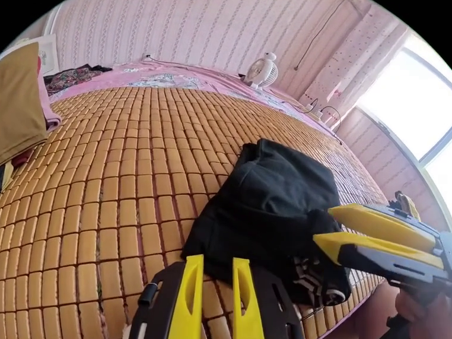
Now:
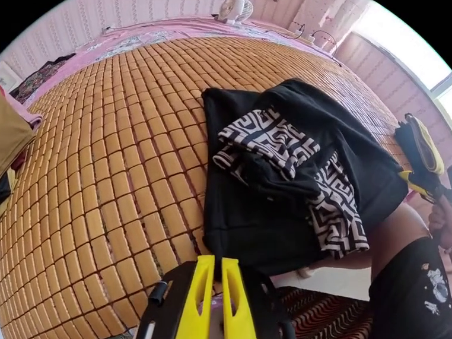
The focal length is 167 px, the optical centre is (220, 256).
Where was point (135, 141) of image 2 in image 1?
[154, 194]
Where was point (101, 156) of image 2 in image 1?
[111, 198]
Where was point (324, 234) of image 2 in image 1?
moved
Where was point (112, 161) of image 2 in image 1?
[122, 209]
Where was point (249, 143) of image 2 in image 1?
moved
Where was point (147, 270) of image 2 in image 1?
out of view
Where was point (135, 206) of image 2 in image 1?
[142, 276]
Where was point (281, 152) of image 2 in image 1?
moved
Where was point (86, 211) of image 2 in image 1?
[79, 262]
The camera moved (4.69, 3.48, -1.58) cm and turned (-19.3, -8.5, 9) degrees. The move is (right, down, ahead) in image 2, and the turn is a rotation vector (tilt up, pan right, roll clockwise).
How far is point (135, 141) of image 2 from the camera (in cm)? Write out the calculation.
In image 1: (154, 194)
Lens distortion: too large to triangulate
Estimated depth ~ 18.3 cm
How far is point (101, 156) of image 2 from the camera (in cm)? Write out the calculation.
In image 1: (111, 198)
Lens distortion: too large to triangulate
Estimated depth ~ 17.3 cm
